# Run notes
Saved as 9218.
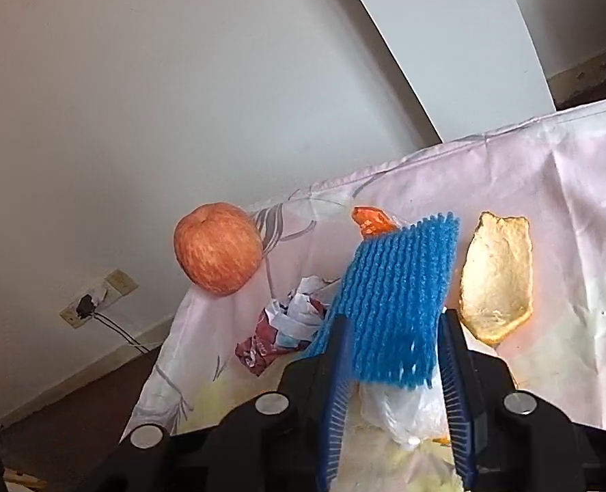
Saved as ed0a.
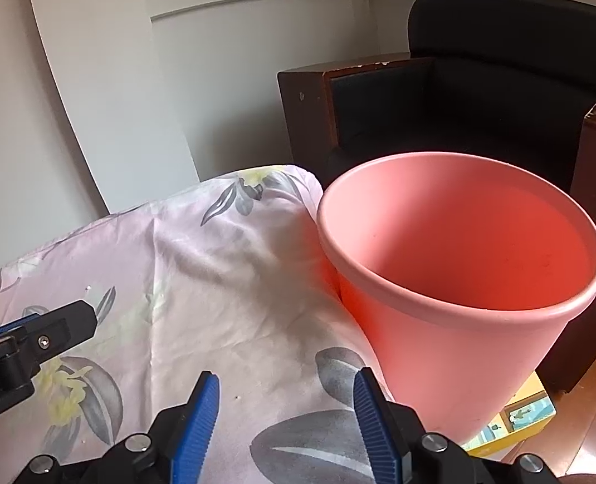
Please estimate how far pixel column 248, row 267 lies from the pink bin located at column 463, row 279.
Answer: 243 mm
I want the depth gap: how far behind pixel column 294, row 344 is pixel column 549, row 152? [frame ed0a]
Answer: 503 mm
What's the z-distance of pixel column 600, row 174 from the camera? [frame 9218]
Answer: 210 mm
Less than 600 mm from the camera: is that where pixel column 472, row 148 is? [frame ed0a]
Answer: nope
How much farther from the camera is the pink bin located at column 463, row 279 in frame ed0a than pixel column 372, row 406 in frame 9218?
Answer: 184 mm
